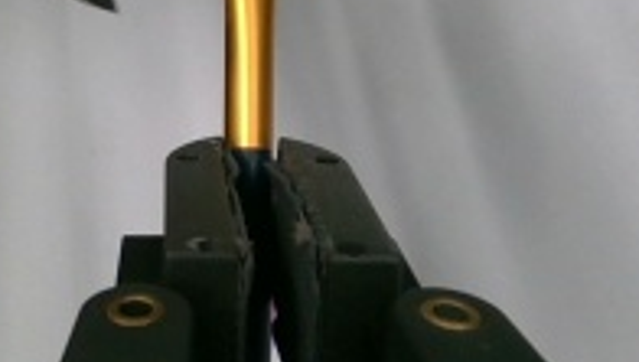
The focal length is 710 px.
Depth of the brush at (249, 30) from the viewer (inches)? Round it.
Somewhere near 4in.
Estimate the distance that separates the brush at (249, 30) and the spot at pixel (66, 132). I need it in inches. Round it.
I get 6in.
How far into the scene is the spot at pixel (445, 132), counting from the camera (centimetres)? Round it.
Somewhere near 23cm.
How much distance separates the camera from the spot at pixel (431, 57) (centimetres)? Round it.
Depth: 24cm.
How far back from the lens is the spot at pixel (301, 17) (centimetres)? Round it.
About 25cm from the camera.
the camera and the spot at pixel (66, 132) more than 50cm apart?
no
